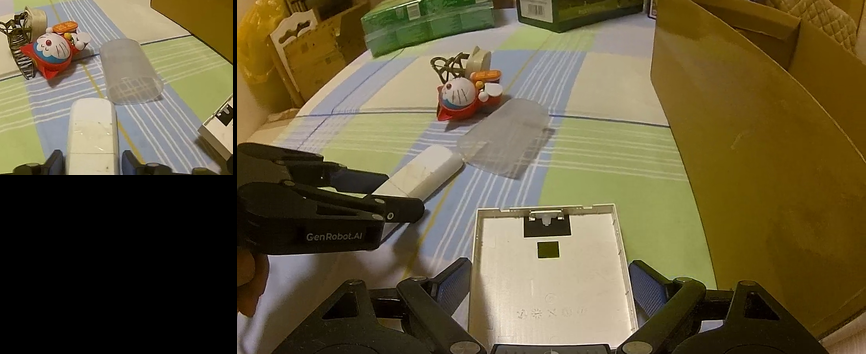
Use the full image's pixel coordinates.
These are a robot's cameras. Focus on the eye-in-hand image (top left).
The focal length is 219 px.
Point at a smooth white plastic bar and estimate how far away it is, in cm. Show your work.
Location: (91, 150)
Endpoints: (66, 156), (118, 156)
Size in the image = 118 − 66 = 52 px
Physical size ≈ 3.7 cm
Distance = focal length × physical size / size in the image = 219 × 3.7 / 52 = 15.6 cm
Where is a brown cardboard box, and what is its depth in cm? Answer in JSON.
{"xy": [230, 12], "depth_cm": 22.3}
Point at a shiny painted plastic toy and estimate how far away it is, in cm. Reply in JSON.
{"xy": [51, 53], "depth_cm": 21.3}
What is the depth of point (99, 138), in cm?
16.1
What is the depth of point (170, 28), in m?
0.313
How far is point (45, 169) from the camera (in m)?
0.109
